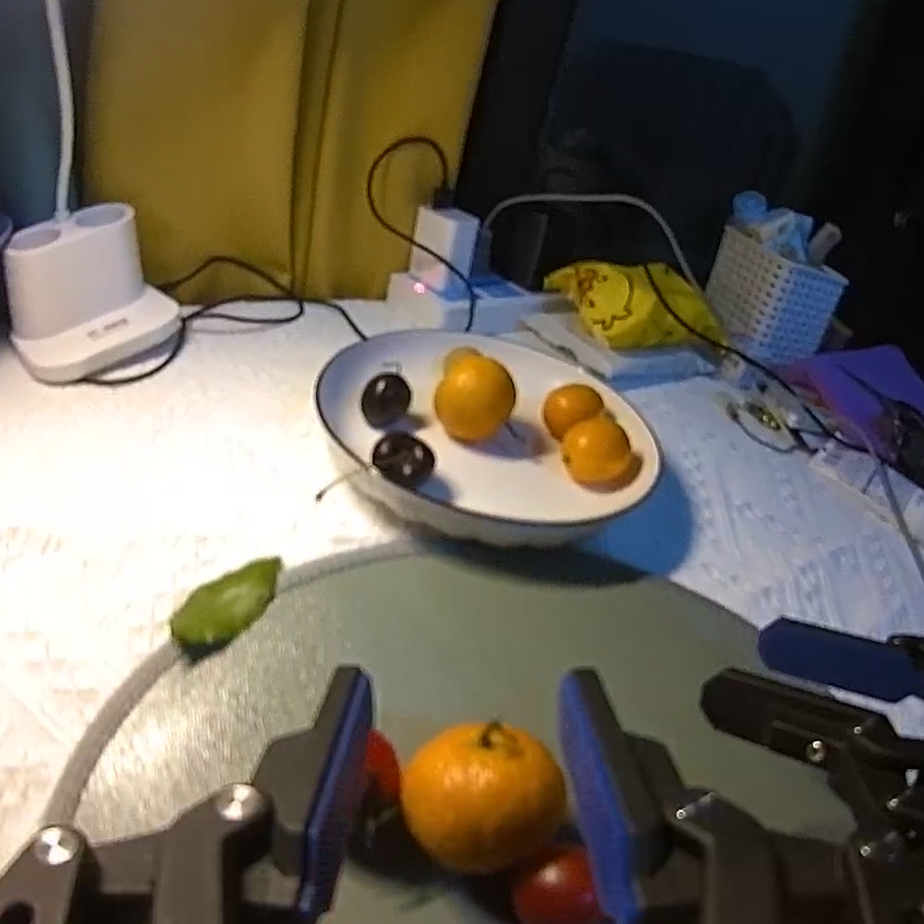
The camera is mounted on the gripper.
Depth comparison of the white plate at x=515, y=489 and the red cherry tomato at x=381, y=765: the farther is the white plate.
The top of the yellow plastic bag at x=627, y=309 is 71 mm above the table.
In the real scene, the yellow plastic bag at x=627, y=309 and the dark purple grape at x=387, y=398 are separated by 214 mm, point to point.
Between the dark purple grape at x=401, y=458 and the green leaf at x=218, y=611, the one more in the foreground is the green leaf.
